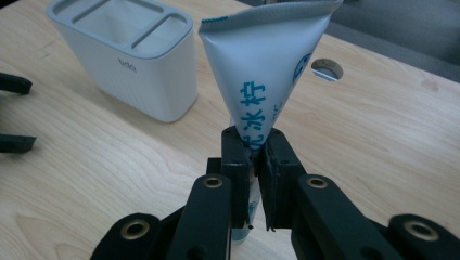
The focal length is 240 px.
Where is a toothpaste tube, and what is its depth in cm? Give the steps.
Location: (260, 40)
Edges: (200, 26), (297, 79)
Apparent size = sqrt((297 - 200)^2 + (79 - 26)^2) = 111 px
True size: about 3.5 cm
Distance = focal length * true size / apparent size = 240 * 3.5 / 111 = 7.6 cm
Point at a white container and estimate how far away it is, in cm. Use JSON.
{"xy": [94, 24], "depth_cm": 25.8}
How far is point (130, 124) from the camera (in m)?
0.30
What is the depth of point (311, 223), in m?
0.06
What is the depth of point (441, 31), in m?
1.43
